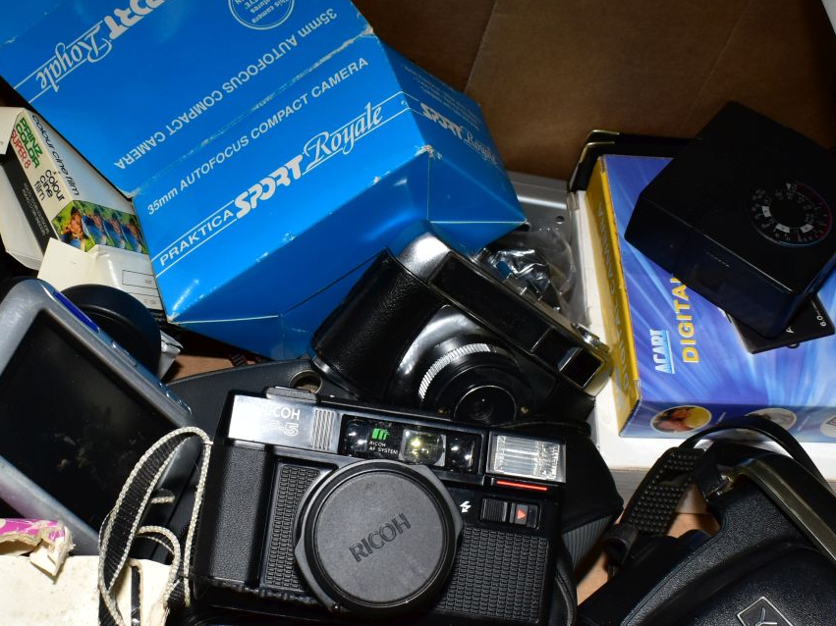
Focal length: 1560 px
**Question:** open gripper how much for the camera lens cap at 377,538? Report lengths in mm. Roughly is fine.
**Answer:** 54mm

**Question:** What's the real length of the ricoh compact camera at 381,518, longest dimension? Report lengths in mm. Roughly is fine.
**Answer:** 121mm

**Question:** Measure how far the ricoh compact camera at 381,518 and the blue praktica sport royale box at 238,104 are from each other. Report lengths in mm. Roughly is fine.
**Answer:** 207mm

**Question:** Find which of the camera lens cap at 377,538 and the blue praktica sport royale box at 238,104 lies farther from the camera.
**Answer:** the blue praktica sport royale box

